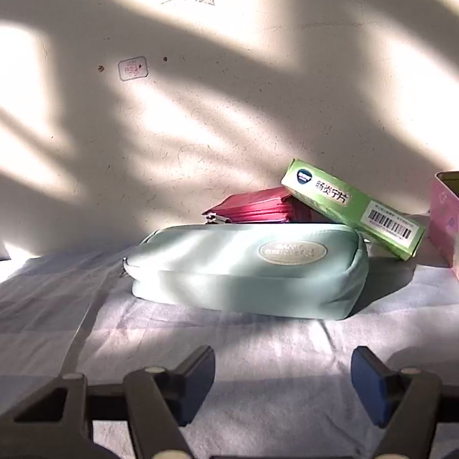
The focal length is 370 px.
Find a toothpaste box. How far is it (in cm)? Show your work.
Location: (322, 192)
Endpoints: (286, 172), (417, 244)
Size in pixels = sqrt((417 - 286)^2 + (244 - 172)^2) = 149 px
Actual size ≈ 12.3 cm
Depth = focal length * actual size / size in pixels = 370 * 12.3 / 149 = 30.5 cm
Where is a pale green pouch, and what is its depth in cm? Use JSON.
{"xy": [289, 268], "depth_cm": 28.3}
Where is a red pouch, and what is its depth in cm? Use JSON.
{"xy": [269, 205], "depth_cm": 34.1}
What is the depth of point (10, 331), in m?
0.31
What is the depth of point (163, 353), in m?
0.27
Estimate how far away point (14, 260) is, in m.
0.46
